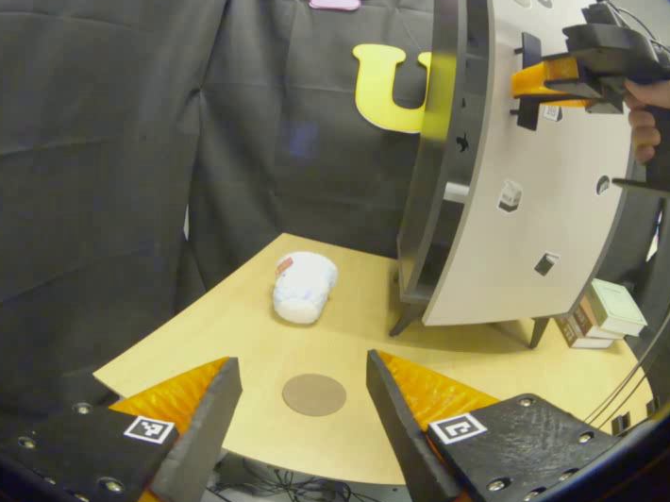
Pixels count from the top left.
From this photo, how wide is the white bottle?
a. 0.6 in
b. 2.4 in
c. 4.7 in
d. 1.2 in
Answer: c.
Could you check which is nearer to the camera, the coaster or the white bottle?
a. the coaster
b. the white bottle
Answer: a.
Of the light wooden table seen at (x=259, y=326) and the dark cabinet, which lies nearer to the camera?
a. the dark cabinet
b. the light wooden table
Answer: a.
